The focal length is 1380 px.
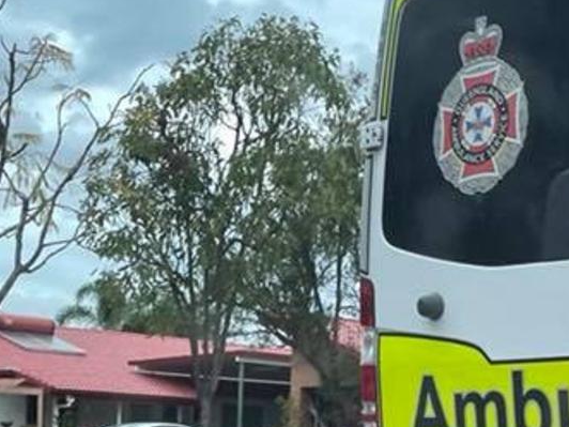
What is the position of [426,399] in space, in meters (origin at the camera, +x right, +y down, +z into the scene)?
(0.53, 0.69, 5.09)

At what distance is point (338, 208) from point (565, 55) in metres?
29.9

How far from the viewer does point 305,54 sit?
35325mm

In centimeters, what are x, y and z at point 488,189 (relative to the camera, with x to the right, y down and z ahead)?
(73, -9, 494)

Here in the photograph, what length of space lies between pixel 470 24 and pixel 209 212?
3044 centimetres

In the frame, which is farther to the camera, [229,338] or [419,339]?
[229,338]

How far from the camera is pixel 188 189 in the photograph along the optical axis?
3553cm

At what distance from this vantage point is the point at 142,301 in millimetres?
35959

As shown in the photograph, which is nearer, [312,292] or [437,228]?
[437,228]

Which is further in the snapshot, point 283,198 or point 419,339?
point 283,198

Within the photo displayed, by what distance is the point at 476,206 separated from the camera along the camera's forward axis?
4.97 metres

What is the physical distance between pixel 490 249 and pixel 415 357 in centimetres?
53

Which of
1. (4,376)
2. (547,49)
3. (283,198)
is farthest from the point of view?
(4,376)

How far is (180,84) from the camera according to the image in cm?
3549

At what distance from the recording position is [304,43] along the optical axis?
116 feet

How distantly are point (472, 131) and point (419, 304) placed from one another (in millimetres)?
673

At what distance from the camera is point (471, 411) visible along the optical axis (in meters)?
4.91

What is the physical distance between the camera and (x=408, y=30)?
543 cm

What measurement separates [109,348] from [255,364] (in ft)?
17.9

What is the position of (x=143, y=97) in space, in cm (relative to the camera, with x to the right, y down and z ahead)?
(-341, -282, 3438)

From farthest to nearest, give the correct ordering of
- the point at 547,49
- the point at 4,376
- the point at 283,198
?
the point at 4,376, the point at 283,198, the point at 547,49

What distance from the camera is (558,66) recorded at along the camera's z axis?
473 centimetres

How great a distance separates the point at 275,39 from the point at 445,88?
1197 inches
